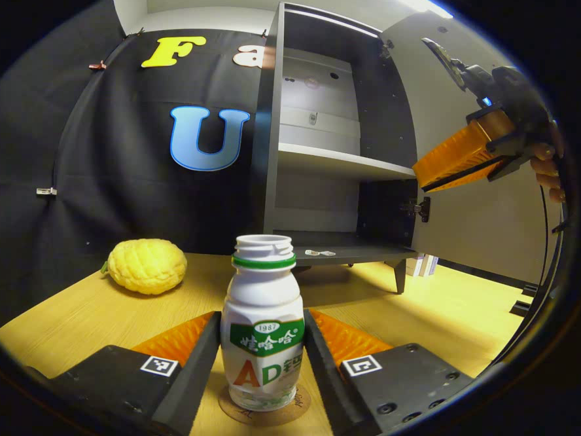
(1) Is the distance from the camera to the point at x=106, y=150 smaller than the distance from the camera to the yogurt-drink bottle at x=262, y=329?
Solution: no
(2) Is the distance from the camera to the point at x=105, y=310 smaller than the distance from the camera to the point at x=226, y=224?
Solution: yes
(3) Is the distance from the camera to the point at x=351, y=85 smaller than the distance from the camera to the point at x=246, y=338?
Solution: no
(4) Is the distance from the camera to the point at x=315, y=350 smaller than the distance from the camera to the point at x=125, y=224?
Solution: yes
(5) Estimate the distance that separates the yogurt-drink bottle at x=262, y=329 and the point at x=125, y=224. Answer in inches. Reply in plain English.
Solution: Estimated: 30.6 inches.
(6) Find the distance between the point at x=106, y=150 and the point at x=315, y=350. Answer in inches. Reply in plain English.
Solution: 34.7 inches or so.
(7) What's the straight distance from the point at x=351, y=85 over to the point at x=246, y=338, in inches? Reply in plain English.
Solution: approx 35.9 inches
